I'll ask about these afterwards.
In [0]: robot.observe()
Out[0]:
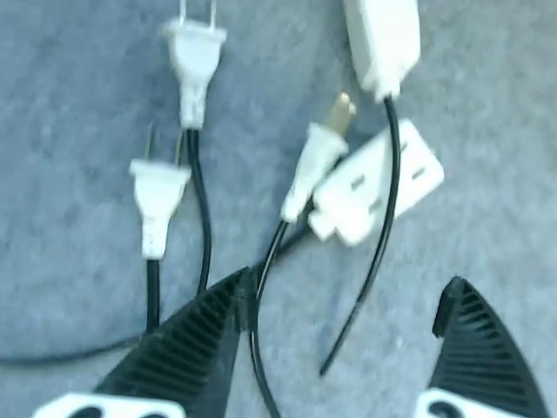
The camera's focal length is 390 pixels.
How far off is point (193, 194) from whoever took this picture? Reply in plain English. The distance from the camera to point (193, 194) is 174 millimeters.
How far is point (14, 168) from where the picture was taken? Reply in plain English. The camera is separated from point (14, 168) by 169 millimeters.
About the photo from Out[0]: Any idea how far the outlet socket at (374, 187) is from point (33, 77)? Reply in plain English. In the real scene, the outlet socket at (374, 187) and point (33, 77) are separated by 152 millimeters, point to point.
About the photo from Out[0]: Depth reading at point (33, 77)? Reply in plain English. The distance from the camera to point (33, 77) is 167 millimeters.
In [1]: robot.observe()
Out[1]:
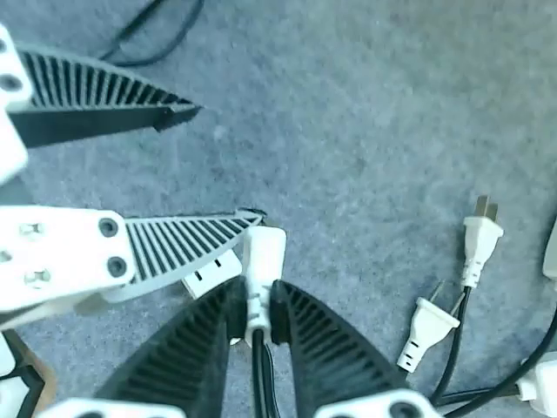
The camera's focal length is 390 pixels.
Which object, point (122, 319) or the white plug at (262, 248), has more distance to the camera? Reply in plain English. Of the pair point (122, 319) and the white plug at (262, 248), the one farther out is point (122, 319).
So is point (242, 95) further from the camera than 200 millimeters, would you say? yes
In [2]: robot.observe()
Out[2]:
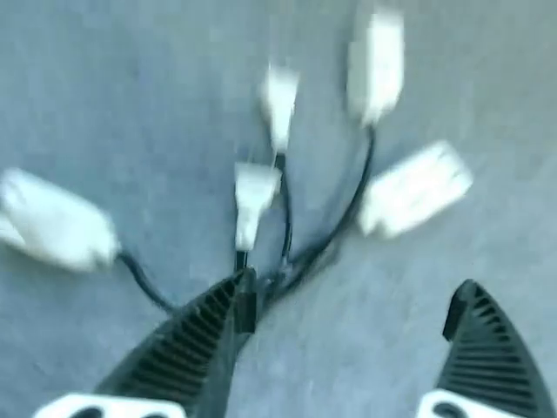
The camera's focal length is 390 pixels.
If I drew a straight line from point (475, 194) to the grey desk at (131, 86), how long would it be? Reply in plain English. The vector from point (475, 194) to the grey desk at (131, 86) has a length of 213 millimeters.
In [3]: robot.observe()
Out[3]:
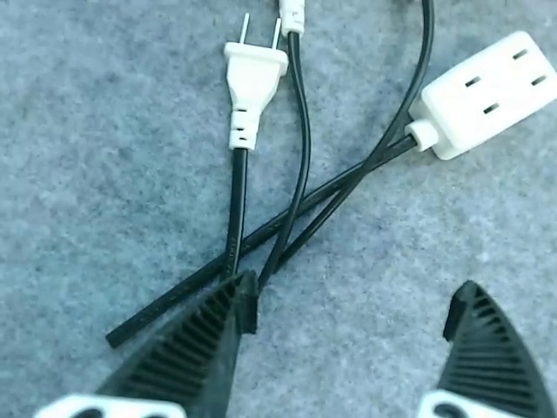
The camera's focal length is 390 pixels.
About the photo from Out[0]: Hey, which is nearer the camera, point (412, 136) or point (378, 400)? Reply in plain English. Of the two, point (412, 136) and point (378, 400), the one nearest the camera is point (412, 136).
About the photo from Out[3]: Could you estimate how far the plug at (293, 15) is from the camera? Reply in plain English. Looking through the camera, the plug at (293, 15) is about 156 millimeters away.
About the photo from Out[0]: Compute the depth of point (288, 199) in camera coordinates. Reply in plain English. The estimated depth of point (288, 199) from the camera is 168 millimeters.
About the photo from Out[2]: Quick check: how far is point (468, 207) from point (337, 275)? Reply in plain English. distance from point (468, 207) to point (337, 275) is roughly 88 millimeters
